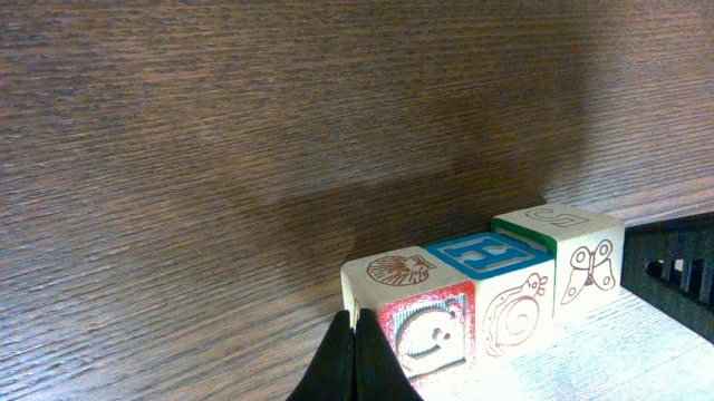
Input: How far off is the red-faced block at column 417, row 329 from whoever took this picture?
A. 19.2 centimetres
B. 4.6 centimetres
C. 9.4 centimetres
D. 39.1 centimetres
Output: C. 9.4 centimetres
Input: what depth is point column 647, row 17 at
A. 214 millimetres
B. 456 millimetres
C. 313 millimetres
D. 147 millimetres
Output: D. 147 millimetres
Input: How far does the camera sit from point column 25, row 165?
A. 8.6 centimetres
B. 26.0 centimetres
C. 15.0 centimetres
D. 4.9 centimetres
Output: A. 8.6 centimetres
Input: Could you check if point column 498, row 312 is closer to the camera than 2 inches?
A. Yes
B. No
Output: B. No
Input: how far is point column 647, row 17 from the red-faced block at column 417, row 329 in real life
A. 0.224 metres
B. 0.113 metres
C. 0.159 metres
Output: C. 0.159 metres
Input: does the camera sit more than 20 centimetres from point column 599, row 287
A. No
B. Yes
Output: A. No
